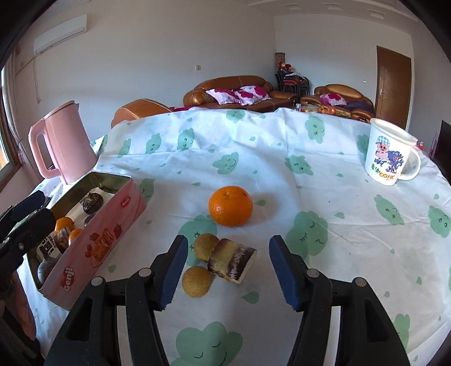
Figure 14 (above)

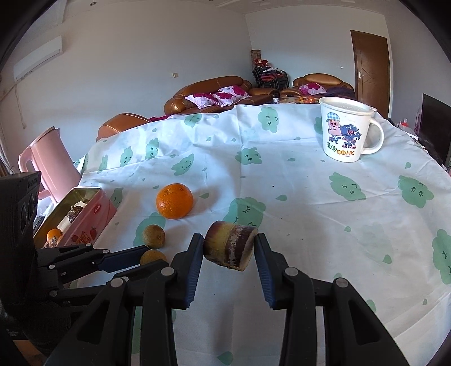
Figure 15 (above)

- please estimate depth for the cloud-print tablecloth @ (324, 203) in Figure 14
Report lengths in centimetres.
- 19.9 cm.
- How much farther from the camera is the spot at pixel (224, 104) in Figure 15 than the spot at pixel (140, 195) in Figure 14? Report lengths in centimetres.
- 218.3 cm.
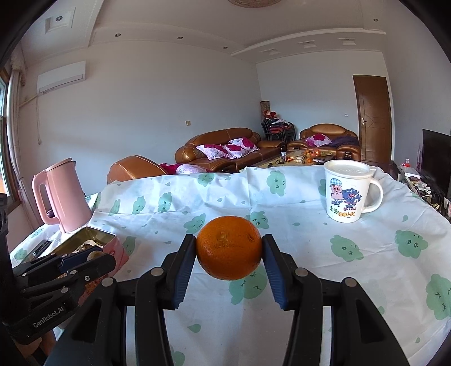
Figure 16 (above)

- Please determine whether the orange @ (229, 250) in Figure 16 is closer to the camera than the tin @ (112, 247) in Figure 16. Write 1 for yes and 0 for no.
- 1
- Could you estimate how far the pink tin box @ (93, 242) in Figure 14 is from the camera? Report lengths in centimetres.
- 14.6 cm.
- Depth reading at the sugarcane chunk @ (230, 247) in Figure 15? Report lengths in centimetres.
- 10.8 cm.
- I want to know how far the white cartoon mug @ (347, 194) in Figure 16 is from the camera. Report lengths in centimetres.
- 23.8 cm.
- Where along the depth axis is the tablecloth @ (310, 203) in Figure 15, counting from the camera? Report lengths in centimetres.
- 19.0 cm.
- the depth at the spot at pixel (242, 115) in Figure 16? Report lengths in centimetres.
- 385.3 cm.
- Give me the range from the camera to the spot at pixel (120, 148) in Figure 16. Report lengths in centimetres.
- 211.0 cm.
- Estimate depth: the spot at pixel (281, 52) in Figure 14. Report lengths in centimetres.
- 324.2 cm.
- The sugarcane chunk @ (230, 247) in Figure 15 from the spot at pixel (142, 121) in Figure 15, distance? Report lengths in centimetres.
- 141.6 cm.
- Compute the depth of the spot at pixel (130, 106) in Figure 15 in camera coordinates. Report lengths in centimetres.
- 201.6 cm.
